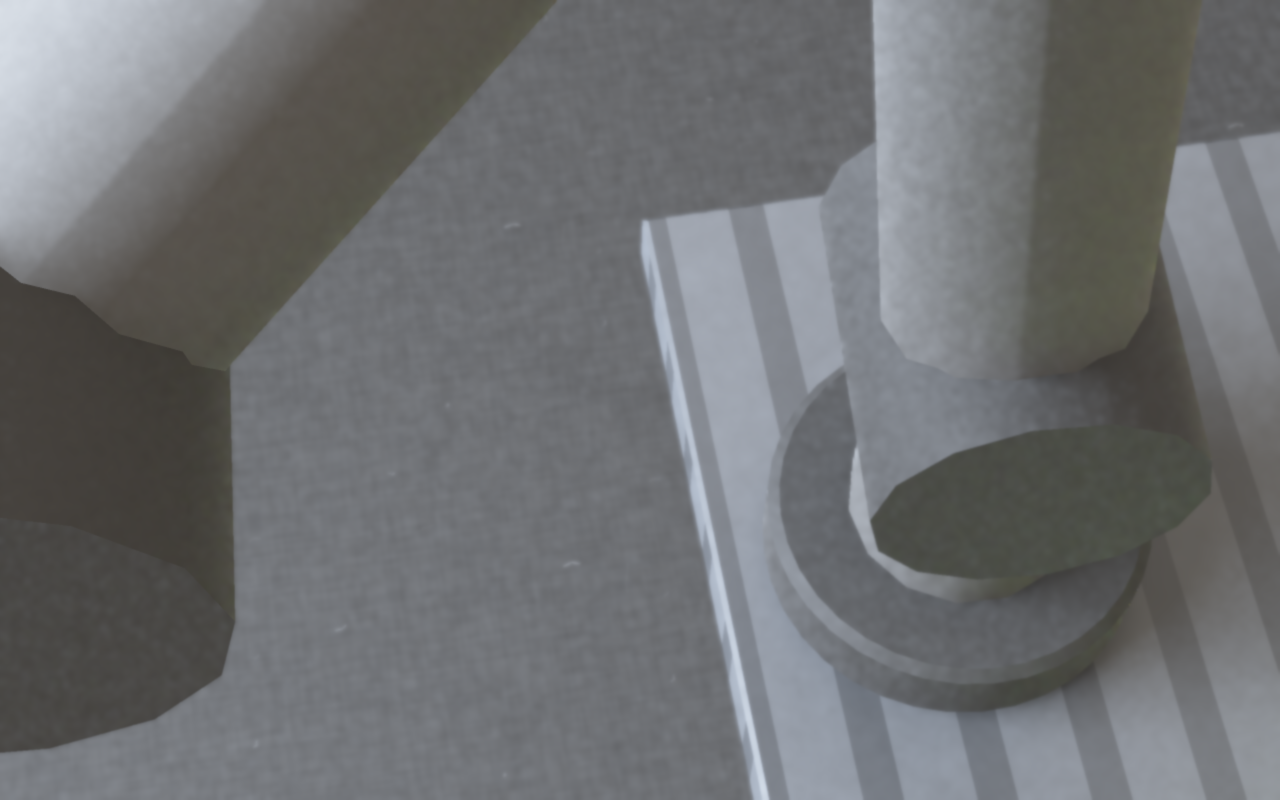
Operator: Which is nearer to the camera, would you say: the point at (822, 610) or the point at (294, 84)? Answer in JSON.
Robot: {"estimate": "point at (294, 84)"}
Operator: distance camera the point at (876, 554)
In cm, please. Answer in JSON.
Robot: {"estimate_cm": 82.2}
Operator: Please tell me the depth of the point at (937, 56) as seen from the camera. In cm, please. Answer in JSON.
Robot: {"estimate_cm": 55.6}
Operator: Which has the lower depth value, the point at (1219, 796) or the point at (211, 90)? Answer in JSON.
Robot: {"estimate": "point at (211, 90)"}
